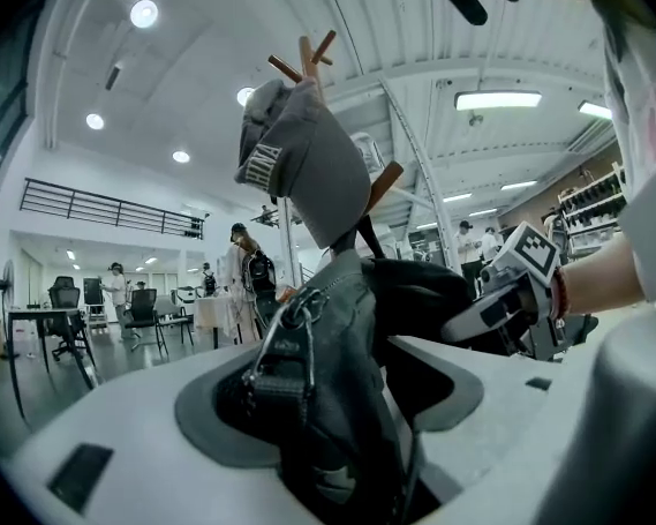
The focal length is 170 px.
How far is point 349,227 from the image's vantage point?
0.167 metres

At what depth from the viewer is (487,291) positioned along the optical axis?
7.91 inches

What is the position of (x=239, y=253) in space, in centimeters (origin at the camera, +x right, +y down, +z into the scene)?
(-84.5, -8.3, 154.9)

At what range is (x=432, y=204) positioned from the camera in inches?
19.37

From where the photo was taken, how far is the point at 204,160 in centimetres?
414.2

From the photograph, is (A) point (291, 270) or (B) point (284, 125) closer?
(B) point (284, 125)

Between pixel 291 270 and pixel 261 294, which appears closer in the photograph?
pixel 291 270

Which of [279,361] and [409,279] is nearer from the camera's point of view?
[279,361]

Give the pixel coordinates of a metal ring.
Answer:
(287, 343)

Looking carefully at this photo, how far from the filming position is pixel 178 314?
2289mm

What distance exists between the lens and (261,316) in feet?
4.770

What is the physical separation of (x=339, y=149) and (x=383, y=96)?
0.811m

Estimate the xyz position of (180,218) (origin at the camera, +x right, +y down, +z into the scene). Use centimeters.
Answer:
(-487.8, -139.5, 462.3)

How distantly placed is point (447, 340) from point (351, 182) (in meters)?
0.188

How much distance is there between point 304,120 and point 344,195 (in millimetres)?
85

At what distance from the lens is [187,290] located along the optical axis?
413.2 centimetres

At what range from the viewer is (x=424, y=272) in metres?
0.179

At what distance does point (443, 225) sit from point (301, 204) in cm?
48.2
